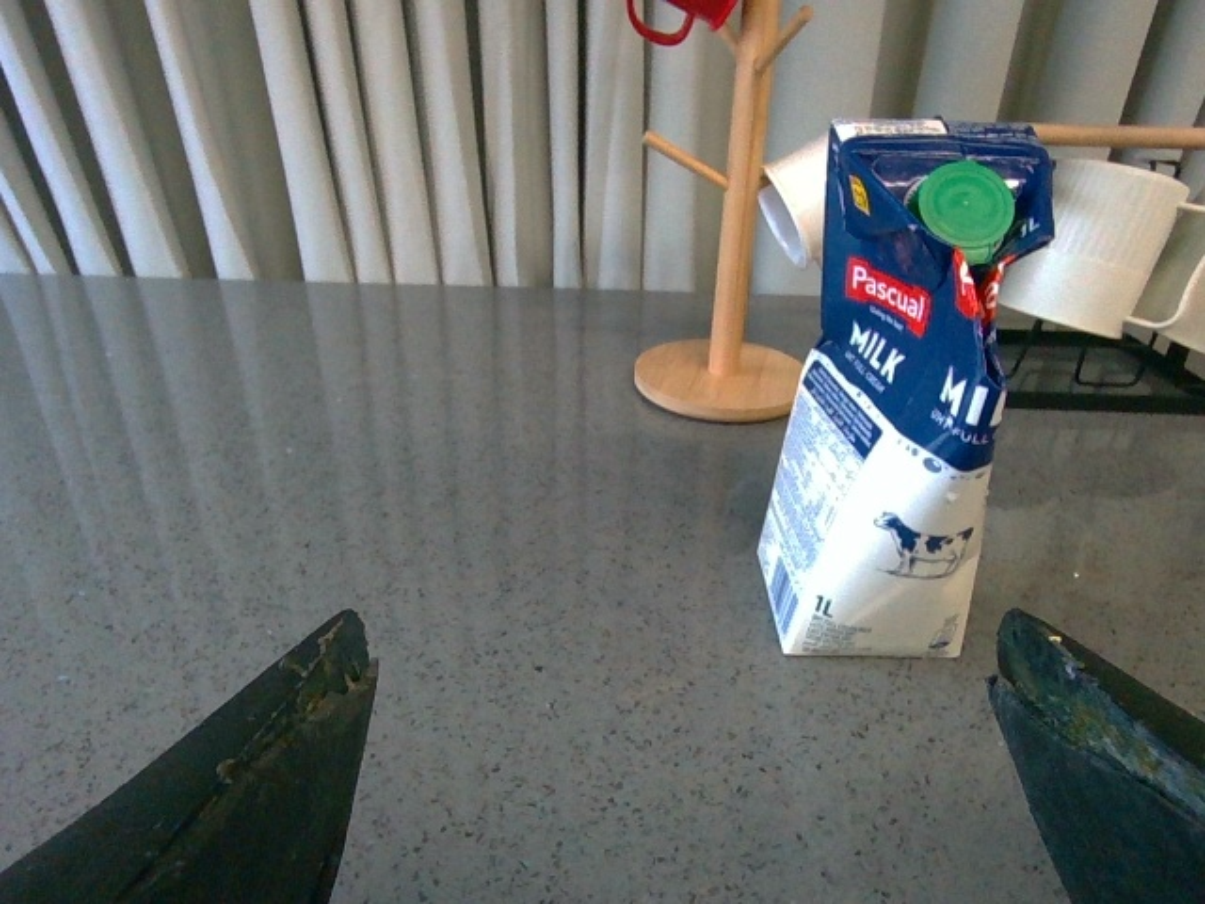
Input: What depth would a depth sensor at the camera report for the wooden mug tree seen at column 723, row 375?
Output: 52.7 cm.
